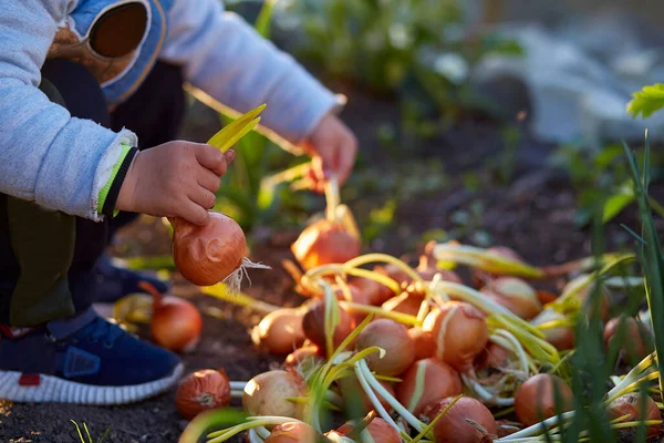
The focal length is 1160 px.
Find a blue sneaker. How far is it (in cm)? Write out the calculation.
Pixel: (120, 281)
Edge pixels: (95, 280), (169, 286)
Size in the image = √((169 - 95)² + (286 - 280)²) = 74 px
Actual size ≈ 8.0 cm
Distance from the camera = focal length · actual size / size in the image = 1160 · 8.0 / 74 = 125.4 cm
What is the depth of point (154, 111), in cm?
120.5
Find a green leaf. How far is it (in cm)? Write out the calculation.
Pixel: (618, 202)
Edge pixels: (602, 222), (631, 186)
Size in the image = √((631 - 602)² + (222 - 186)²) = 46 px
Actual size ≈ 4.8 cm
Distance from the camera = focal length · actual size / size in the image = 1160 · 4.8 / 46 = 121.0 cm
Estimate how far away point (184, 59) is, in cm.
123.6
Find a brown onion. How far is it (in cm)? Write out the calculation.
Pixel: (208, 248)
Edge pixels: (173, 250), (246, 246)
Size in the image = √((246 - 173)² + (250 - 246)²) = 73 px
Actual size ≈ 5.6 cm
Distance from the camera = focal length · actual size / size in the image = 1160 · 5.6 / 73 = 89.0 cm
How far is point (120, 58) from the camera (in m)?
1.073
